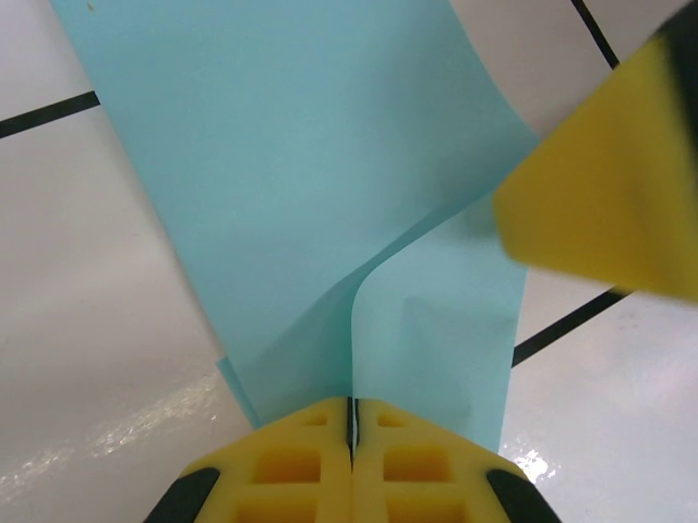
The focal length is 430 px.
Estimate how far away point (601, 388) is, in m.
0.110
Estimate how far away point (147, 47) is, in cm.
10.5
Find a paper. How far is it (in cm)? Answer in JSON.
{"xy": [301, 136], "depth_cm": 10.8}
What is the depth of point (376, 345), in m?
0.100
